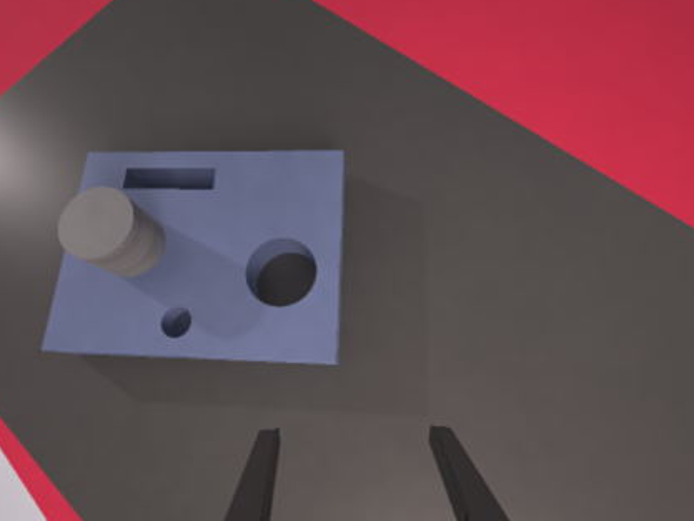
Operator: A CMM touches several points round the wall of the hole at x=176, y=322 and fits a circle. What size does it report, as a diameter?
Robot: 2.2 centimetres
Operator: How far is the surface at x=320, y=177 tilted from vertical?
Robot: 90°
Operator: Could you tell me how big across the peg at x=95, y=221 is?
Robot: 4.9 centimetres
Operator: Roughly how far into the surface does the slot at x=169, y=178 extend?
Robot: 2.7 centimetres
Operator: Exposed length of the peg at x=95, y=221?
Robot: 4.1 centimetres
